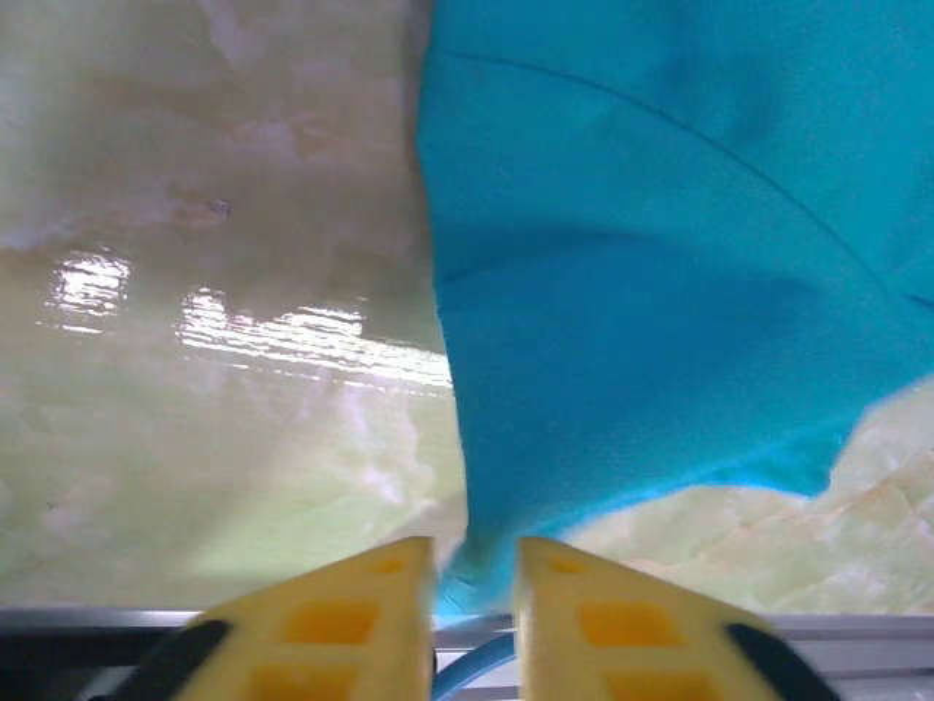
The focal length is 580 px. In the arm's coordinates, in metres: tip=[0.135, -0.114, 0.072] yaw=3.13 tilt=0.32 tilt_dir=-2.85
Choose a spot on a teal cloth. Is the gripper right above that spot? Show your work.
Teal cloth: at (682, 190)
Where the gripper would land: (402, 371)
Offset right in the picture: about 0.074 m
Offset up in the picture: about 0.044 m
Picture right, in the arm's axes = (cos(yaw), sin(yaw)) = (cos(3.13), sin(3.13)) = (-1.000, 0.012)
Picture up, in the arm's axes = (-sin(yaw), cos(yaw)) = (-0.012, -1.000)
Move = offset right * picture right + offset up * picture up = 0.074 * (-1.000, 0.012) + 0.044 * (-0.012, -1.000) = (-0.075, -0.043) m
Goal = tip + move = (0.135, -0.114) + (-0.075, -0.043) = (0.060, -0.157) m
Distance to move = sqrt((-0.075)^2 + (-0.043)^2) = 0.086 m
Lined up (within 0.02 m)? 0.086 >= 0.02, so no
